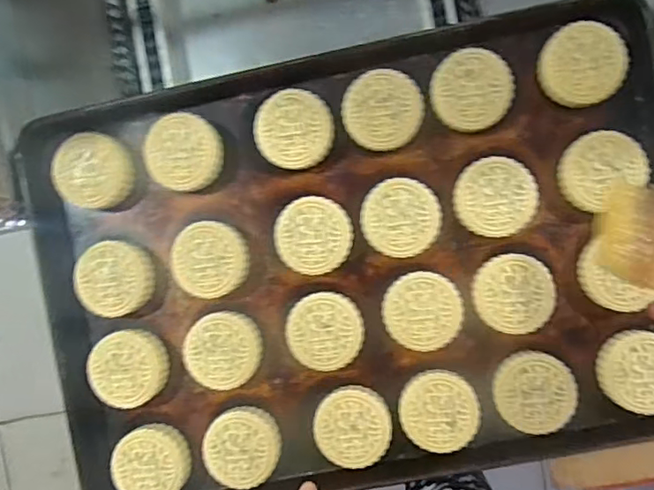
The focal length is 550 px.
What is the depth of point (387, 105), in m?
0.503
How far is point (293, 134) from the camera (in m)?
0.507
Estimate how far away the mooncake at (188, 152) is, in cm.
52.4
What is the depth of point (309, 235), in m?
0.508
